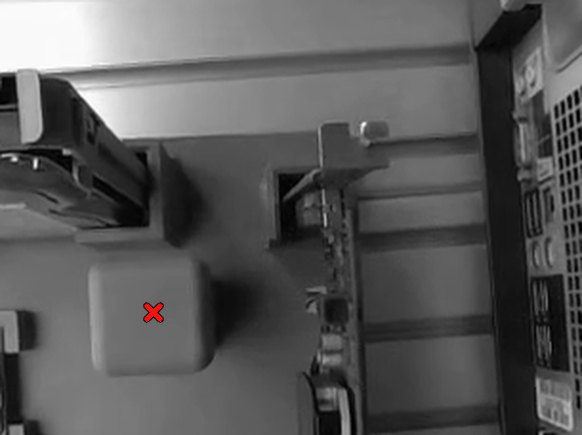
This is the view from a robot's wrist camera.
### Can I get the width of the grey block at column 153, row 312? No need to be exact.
30 mm

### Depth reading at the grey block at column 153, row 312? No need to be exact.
182 mm

